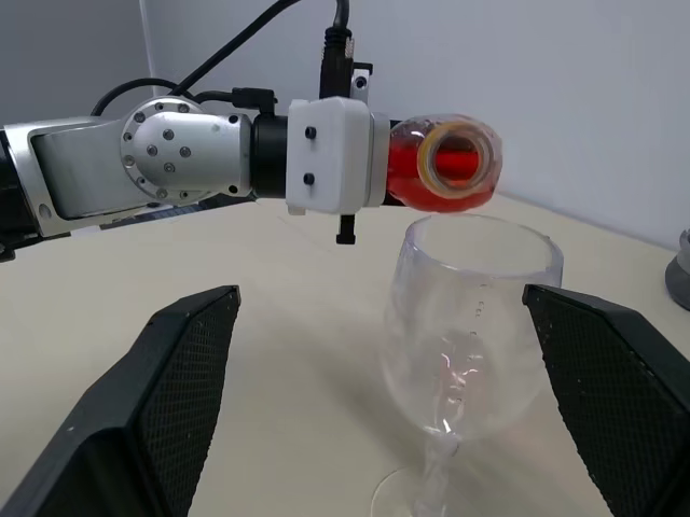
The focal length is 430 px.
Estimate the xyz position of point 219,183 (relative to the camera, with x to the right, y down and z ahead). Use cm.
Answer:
(-6.6, -4.1, 23.5)

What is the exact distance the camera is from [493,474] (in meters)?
0.26

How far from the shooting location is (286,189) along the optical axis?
0.774ft

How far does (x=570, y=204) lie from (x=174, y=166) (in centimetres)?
62.6

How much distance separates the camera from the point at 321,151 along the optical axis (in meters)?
0.20

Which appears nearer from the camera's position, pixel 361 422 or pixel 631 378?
pixel 631 378

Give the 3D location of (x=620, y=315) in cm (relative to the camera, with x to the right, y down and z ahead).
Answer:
(5.0, 1.0, 7.5)

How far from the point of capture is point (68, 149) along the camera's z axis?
0.21 m

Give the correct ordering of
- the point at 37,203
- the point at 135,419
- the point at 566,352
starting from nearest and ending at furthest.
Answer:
1. the point at 135,419
2. the point at 566,352
3. the point at 37,203

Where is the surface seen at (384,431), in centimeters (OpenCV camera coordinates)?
(3.3, 12.5, 30.5)

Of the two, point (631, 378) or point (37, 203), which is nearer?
point (631, 378)

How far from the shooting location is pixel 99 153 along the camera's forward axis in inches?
8.66

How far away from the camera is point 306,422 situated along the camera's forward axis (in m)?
0.31

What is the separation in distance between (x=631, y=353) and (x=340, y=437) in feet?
0.87

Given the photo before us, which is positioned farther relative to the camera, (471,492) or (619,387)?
(471,492)

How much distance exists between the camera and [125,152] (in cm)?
22.1

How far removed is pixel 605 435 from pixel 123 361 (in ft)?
0.26

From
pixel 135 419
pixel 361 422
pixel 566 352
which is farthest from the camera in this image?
pixel 361 422

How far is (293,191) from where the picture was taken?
8.64 inches

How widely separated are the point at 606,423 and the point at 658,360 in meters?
0.01

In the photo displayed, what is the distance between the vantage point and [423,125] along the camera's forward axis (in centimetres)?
20.2

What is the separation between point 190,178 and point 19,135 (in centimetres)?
8.2

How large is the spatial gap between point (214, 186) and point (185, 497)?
0.19m
